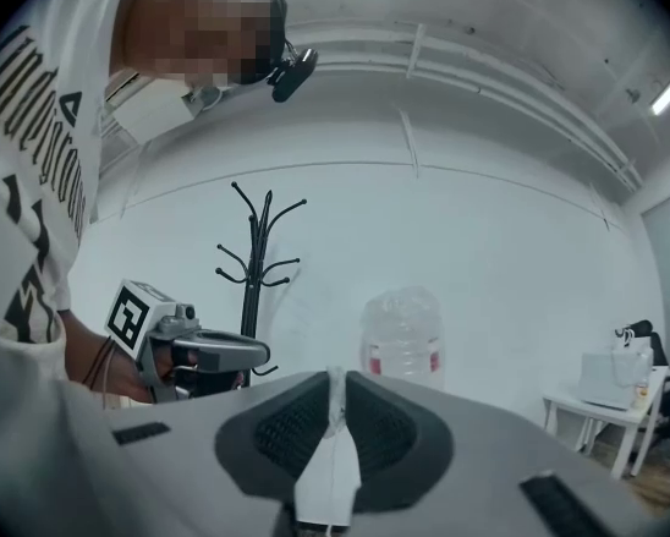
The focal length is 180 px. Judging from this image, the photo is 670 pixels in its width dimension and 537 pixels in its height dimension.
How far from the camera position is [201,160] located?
1242mm

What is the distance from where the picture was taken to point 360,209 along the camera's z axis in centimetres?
94.4

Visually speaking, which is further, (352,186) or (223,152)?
(223,152)

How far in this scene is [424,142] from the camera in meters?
1.075

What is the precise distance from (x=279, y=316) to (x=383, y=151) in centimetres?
115.3

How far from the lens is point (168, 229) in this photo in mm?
1071

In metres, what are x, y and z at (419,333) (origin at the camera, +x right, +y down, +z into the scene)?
(0.251, 0.189, 0.496)

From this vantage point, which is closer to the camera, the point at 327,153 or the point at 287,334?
the point at 287,334

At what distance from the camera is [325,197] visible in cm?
98.6

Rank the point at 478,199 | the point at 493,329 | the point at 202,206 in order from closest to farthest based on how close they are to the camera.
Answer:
the point at 493,329, the point at 478,199, the point at 202,206

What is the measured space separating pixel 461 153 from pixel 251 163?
57.32 inches

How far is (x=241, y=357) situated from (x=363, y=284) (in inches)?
27.23

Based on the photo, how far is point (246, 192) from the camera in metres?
1.062

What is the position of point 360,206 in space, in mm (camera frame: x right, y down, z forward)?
(132, -330, 951)

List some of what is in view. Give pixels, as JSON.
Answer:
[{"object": "large water bottle", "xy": [402, 335]}]

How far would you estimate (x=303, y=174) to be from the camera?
3.461 feet

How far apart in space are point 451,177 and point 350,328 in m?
1.064

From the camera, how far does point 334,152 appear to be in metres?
1.091
